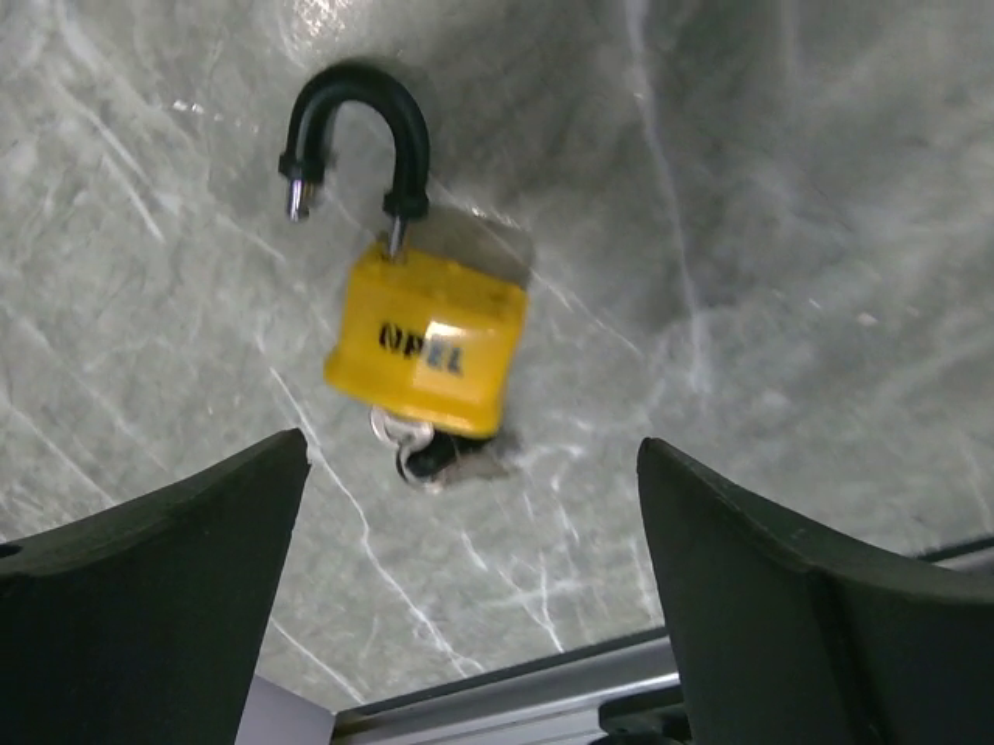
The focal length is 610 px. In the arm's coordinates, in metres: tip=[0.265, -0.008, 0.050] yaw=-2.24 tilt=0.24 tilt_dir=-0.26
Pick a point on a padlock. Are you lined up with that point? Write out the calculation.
Padlock: pixel (429, 334)
Going straight down, the gripper lands at: (476, 420)
Gap right in the picture ≈ -0.011 m
Gap up in the picture ≈ 0.023 m
Picture right, in the arm's axes = (cos(yaw), sin(yaw)) = (cos(-2.24), sin(-2.24)) = (-0.620, -0.784)
Picture up, in the arm's axes = (-sin(yaw), cos(yaw)) = (0.784, -0.620)
Move = gap right · picture right + gap up · picture up = -0.011 · (-0.620, -0.784) + 0.023 · (0.784, -0.620) = (0.025, -0.006) m
Goal = tip + move = (0.265, -0.008) + (0.025, -0.006) = (0.290, -0.014) m
Distance to move = √(0.025² + (-0.006)²) = 0.026 m
Lined up (within 0.02 m)? 0.026 ≥ 0.02, so no
